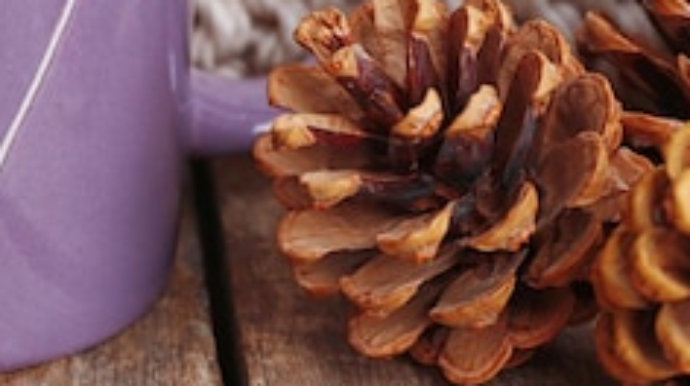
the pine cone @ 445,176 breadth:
49 millimeters.
